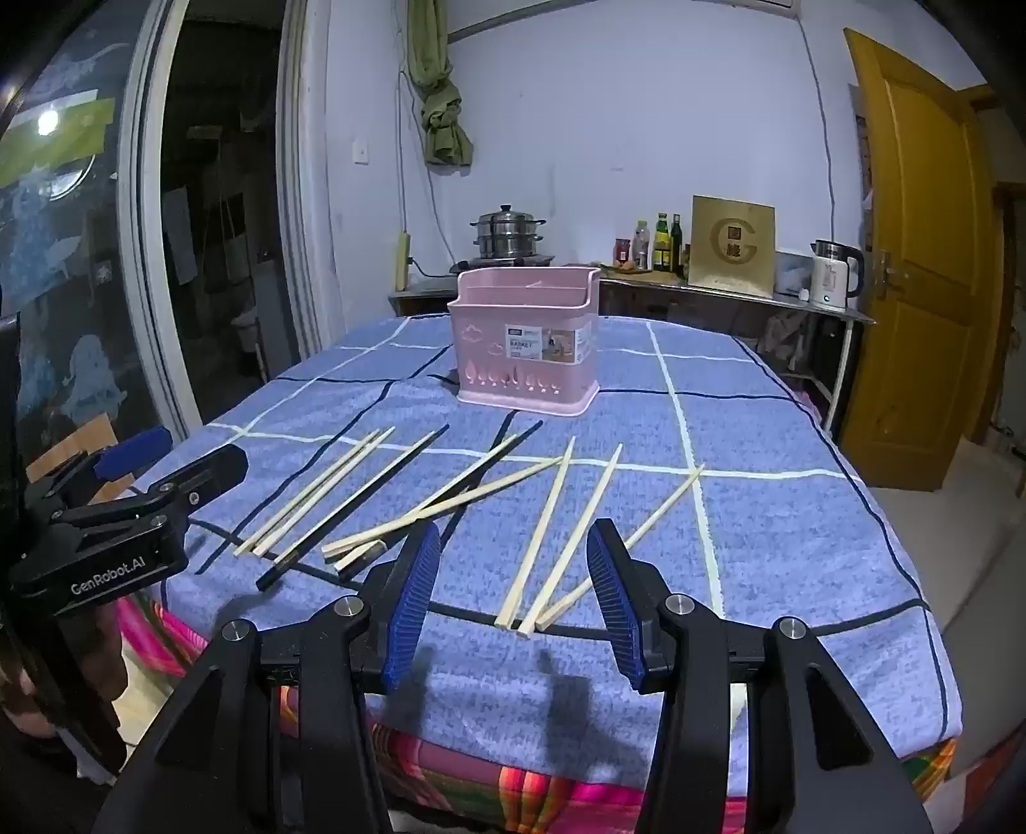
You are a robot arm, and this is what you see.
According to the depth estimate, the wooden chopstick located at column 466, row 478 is 0.307 m from the camera.
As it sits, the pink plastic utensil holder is 0.121 m tall.
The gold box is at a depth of 1.006 m.
